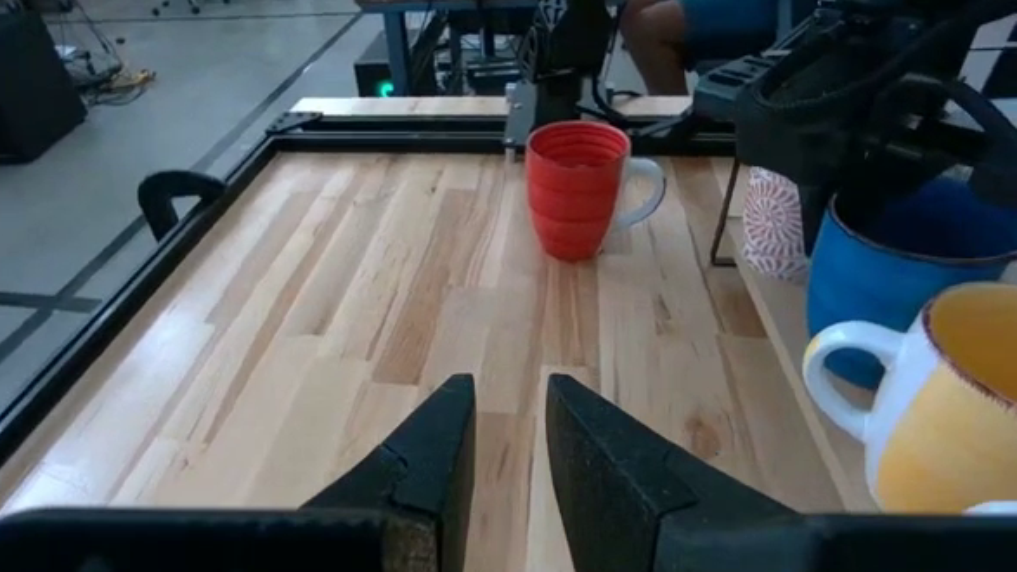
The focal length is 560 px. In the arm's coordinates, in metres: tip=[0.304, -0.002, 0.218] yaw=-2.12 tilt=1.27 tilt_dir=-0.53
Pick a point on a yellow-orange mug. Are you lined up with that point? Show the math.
Yellow-orange mug: pixel (948, 403)
Where the gripper would land if it went straight down: below the picture
Gap right in the picture ~ 0.168 m
Gap up in the picture ~ 0.071 m
Picture right, in the arm's axes = (cos(yaw), sin(yaw)) = (cos(-2.12), sin(-2.12)) = (-0.522, -0.853)
Picture up, in the arm's axes = (-sin(yaw), cos(yaw)) = (0.853, -0.522)
Move = gap right * picture right + gap up * picture up = 0.168 * (-0.522, -0.853) + 0.071 * (0.853, -0.522) = (-0.027, -0.180) m
Goal = tip + move = (0.304, -0.002) + (-0.027, -0.180) = (0.277, -0.182) m
Distance to move = sqrt((-0.027)**2 + (-0.180)**2) = 0.182 m
Lined up (within 0.02 m)? 0.182 >= 0.02, so no
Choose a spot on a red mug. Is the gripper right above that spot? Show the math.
Red mug: pixel (579, 188)
Where the gripper would land if it went straight down: below the picture
Gap right in the picture ~ 0.071 m
Gap up in the picture ~ 0.341 m
Picture right, in the arm's axes = (cos(yaw), sin(yaw)) = (cos(-2.12), sin(-2.12)) = (-0.522, -0.853)
Picture up, in the arm's axes = (-sin(yaw), cos(yaw)) = (0.853, -0.522)
Move = gap right * picture right + gap up * picture up = 0.071 * (-0.522, -0.853) + 0.341 * (0.853, -0.522) = (0.254, -0.239) m
Goal = tip + move = (0.304, -0.002) + (0.254, -0.239) = (0.558, -0.241) m
Distance to move = sqrt(0.254**2 + (-0.239)**2) = 0.349 m
Lined up (within 0.02 m)? 0.349 >= 0.02, so no
